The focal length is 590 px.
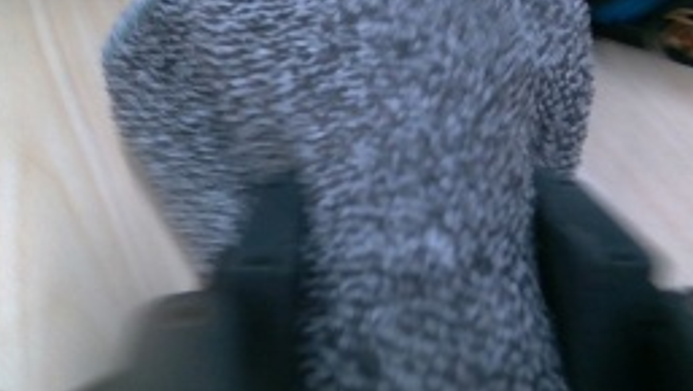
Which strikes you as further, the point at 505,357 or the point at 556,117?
the point at 556,117

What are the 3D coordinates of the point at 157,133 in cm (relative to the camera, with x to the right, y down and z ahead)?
(-3.8, -1.2, 11.8)

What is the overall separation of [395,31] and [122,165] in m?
0.084

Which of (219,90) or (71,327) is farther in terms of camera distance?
(71,327)

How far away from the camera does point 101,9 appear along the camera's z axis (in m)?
0.173

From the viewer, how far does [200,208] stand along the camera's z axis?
0.111 meters

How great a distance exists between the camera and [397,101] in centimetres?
9.2

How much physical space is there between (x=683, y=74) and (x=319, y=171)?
10.2cm

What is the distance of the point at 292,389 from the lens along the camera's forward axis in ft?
0.256

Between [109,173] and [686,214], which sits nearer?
[686,214]

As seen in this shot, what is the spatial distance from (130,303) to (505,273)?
86 millimetres

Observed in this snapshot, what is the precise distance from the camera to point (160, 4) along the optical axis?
0.111 metres

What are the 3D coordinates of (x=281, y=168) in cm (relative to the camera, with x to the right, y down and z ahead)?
(-1.1, -0.5, 9.7)

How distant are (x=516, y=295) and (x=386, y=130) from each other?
0.101ft

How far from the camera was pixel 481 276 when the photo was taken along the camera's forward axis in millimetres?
80

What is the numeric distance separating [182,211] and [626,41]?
11.5 cm

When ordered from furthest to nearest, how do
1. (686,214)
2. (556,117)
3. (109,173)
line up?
(109,173) → (686,214) → (556,117)

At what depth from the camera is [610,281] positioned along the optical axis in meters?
0.070

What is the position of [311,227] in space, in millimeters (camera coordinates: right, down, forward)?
(-5, 5, 87)

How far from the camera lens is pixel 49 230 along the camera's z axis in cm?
14.1

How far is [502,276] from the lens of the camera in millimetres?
80

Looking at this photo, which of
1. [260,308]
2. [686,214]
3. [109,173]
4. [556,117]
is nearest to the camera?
[260,308]

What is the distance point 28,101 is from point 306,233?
0.114 m
